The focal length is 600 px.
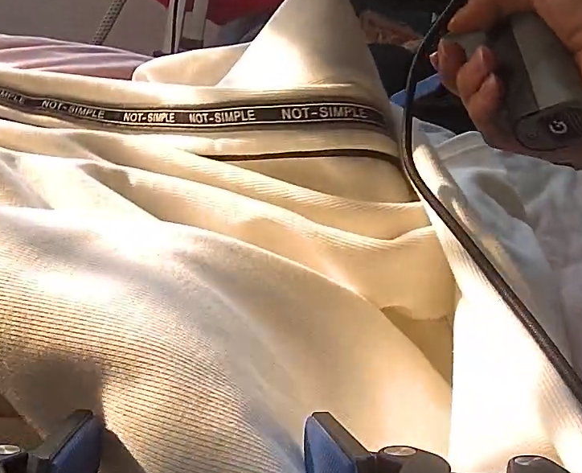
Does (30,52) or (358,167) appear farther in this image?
(30,52)

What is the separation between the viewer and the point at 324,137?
28.4 centimetres

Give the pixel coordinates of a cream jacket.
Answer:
(71, 267)

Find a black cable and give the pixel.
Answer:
(545,347)

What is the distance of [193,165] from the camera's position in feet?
0.94

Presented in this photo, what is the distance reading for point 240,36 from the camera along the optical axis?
4.639 ft

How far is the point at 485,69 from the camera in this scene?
28.0 centimetres

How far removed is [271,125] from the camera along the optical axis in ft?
0.95

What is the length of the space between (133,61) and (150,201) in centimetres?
31.4

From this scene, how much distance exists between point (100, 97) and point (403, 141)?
0.563ft

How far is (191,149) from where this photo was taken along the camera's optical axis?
298 mm

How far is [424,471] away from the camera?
9.6cm

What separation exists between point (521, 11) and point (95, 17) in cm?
147.0

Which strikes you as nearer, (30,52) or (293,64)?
(293,64)

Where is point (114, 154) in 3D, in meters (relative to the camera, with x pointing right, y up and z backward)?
(-0.091, 0.043, -0.300)

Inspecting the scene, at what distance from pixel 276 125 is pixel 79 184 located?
0.324 feet

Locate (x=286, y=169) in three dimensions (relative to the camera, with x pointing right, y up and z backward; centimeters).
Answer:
(-0.2, 3.2, -28.5)

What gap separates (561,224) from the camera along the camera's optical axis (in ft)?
1.77
